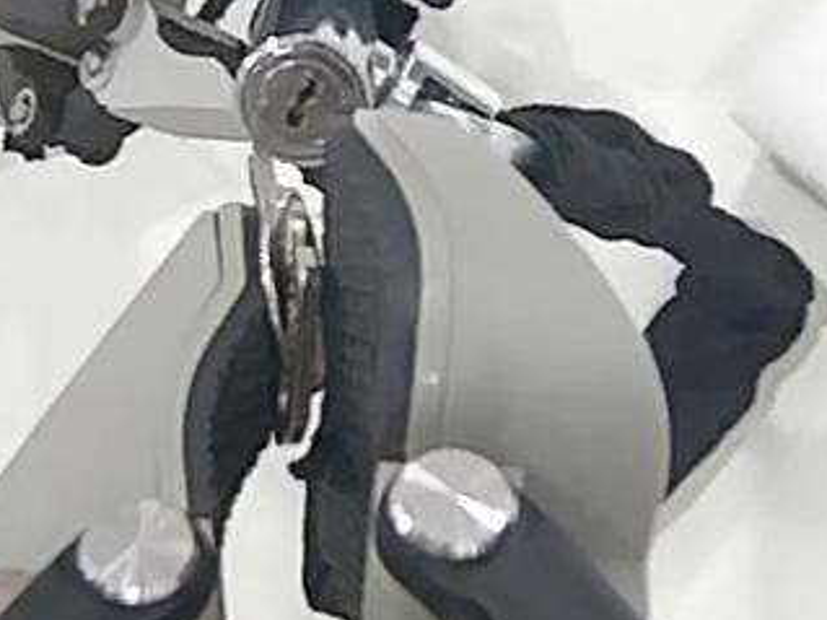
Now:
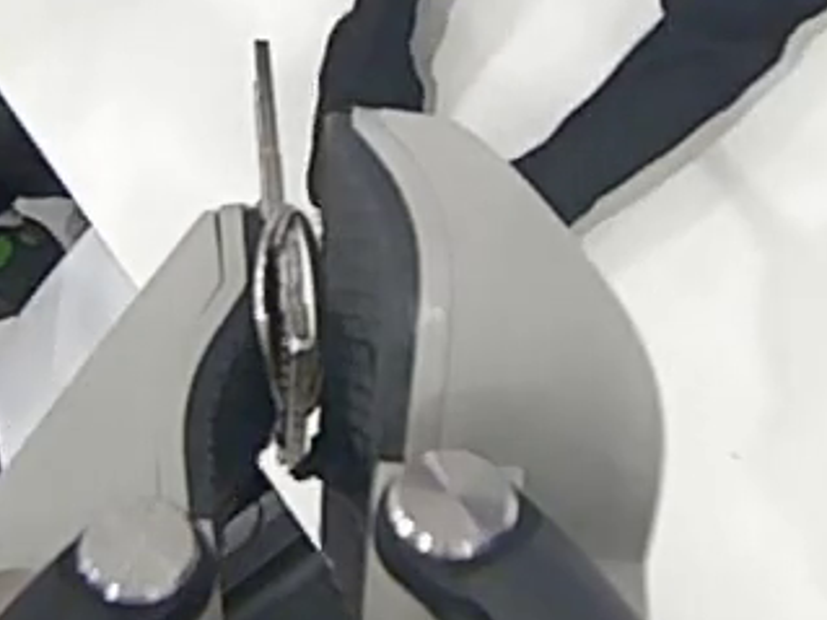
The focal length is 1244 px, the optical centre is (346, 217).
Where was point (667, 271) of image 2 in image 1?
out of view
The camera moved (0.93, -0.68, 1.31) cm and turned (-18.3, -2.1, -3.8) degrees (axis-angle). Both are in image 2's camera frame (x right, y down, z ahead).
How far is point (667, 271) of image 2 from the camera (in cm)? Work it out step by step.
In image 1: out of view, so can't triangulate
Depth ≈ 31.4 cm
